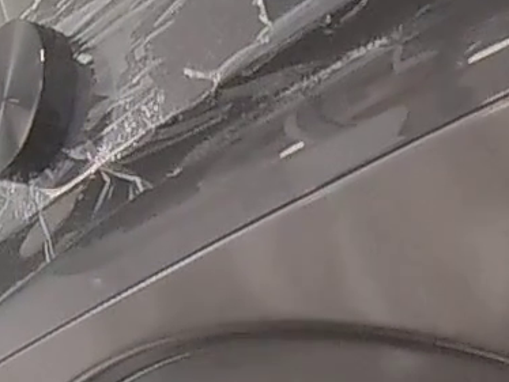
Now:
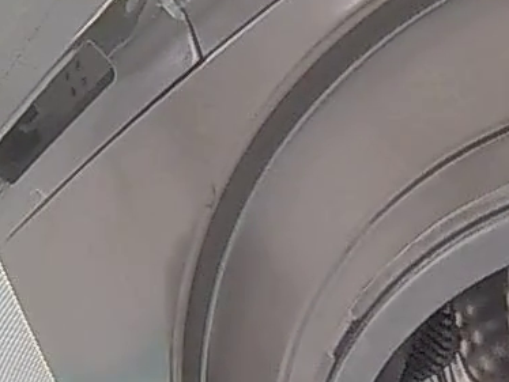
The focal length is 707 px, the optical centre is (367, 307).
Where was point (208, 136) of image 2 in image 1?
out of view
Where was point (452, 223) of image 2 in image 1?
out of view
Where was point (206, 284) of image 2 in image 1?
out of view
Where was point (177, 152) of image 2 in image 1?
out of view
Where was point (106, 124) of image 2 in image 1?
out of view
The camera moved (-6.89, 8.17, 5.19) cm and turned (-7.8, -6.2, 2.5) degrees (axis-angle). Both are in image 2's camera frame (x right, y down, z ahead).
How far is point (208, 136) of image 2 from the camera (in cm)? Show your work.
Match in image 1: out of view, so can't triangulate
Estimated depth ≈ 25.6 cm
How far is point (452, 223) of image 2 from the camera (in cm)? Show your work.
Match in image 1: out of view, so can't triangulate
Estimated depth ≈ 22.3 cm
